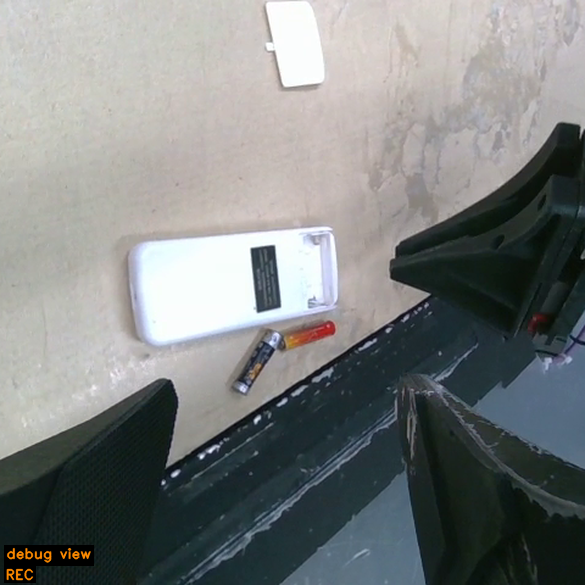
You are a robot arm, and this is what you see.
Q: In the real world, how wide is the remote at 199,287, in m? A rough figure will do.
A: 0.05 meters.
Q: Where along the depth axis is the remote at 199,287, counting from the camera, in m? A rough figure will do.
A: 0.27 meters.
